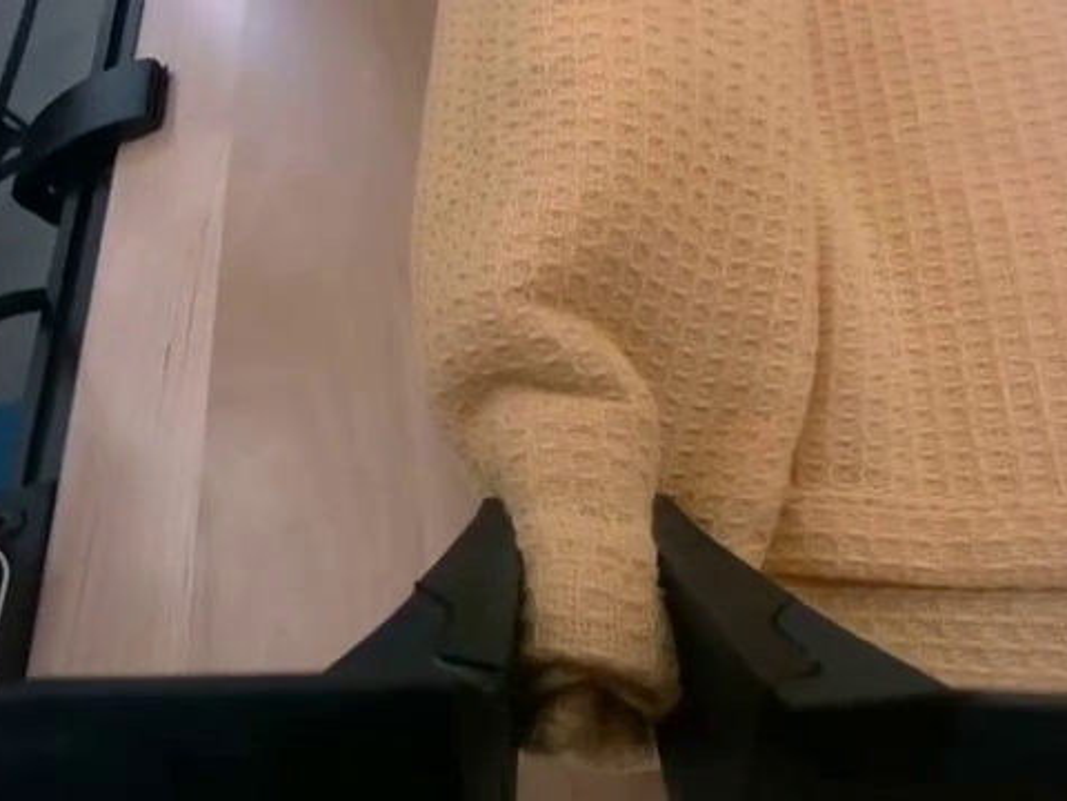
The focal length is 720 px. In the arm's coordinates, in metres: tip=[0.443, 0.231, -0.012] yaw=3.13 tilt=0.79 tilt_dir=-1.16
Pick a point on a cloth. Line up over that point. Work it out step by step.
Cloth: at (985, 479)
Going straight down, the gripper lands at: (590, 526)
Error right in the picture ≈ 0.058 m
Error up in the picture ≈ 0.008 m
Picture right, in the arm's axes = (cos(yaw), sin(yaw)) = (cos(3.13), sin(3.13)) = (-1.000, 0.012)
Picture up, in the arm's axes = (-sin(yaw), cos(yaw)) = (-0.012, -1.000)
Move = error right × picture right + error up × picture up = 0.058 × (-1.000, 0.012) + 0.008 × (-0.012, -1.000) = (-0.058, -0.007) m
Goal = tip + move = (0.443, 0.231) + (-0.058, -0.007) = (0.385, 0.224) m
Distance to move = √((-0.058)² + (-0.007)²) = 0.058 m
Lined up before moving (within 0.02 m)? 0.058 ≥ 0.02, so no
